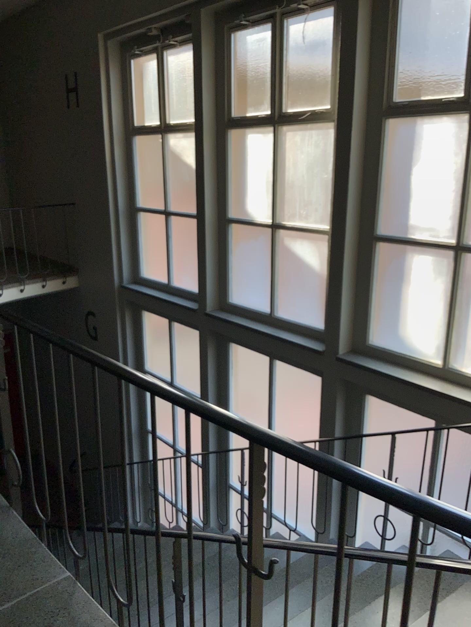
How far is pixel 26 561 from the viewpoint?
1993mm

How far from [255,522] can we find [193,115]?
4.39 metres

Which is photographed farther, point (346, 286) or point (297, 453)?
point (346, 286)

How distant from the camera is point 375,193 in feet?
12.2

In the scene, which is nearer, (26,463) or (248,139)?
(26,463)

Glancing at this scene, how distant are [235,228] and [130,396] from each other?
3.72 meters

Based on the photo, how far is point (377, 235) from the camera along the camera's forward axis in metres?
3.81

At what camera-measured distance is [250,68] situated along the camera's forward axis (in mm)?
4477

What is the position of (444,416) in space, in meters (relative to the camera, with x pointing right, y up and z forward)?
(1.40, -0.71, 3.54)

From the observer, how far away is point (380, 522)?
3.60 metres

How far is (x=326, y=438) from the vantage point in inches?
173

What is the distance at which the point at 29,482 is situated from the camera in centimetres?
211

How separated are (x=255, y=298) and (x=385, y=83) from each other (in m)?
2.19

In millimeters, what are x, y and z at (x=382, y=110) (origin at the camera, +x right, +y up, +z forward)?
(990, 1366, 3564)

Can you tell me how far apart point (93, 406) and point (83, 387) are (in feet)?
0.23

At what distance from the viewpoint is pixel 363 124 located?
362 cm

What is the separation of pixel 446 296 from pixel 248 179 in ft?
7.27

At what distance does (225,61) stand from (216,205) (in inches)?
49.3

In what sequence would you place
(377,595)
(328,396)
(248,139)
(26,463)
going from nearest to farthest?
(26,463) → (377,595) → (328,396) → (248,139)

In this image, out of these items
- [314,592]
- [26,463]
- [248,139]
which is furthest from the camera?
[248,139]

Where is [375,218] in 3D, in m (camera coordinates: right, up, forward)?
(1.00, 0.67, 3.78)

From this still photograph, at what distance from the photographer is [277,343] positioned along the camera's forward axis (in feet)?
15.3

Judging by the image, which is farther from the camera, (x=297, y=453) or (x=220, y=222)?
(x=220, y=222)
